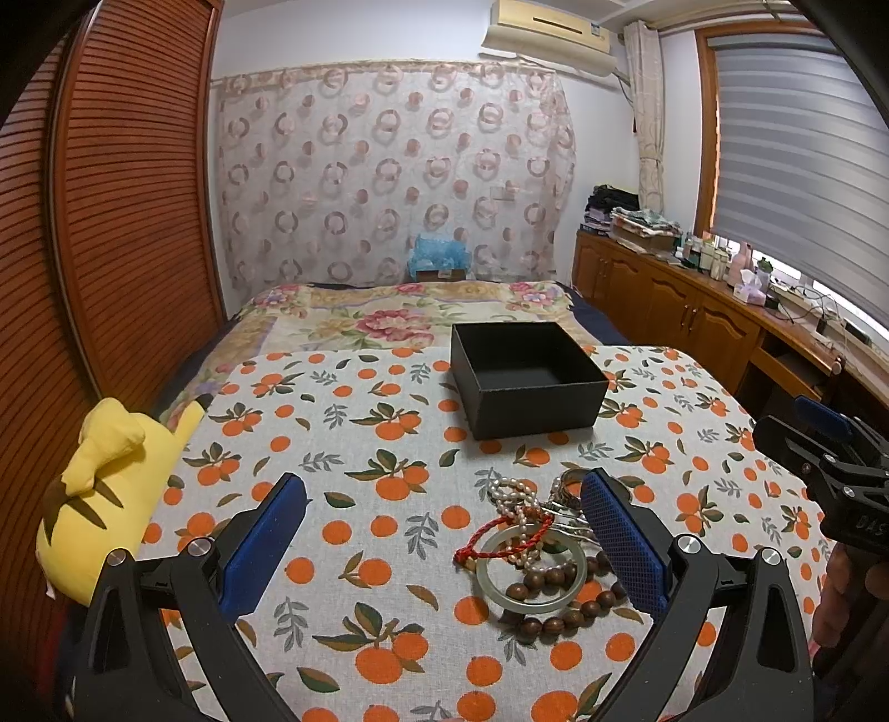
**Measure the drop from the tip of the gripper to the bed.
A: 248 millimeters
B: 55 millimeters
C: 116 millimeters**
C

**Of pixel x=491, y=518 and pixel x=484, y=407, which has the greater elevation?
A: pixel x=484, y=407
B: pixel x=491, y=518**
A

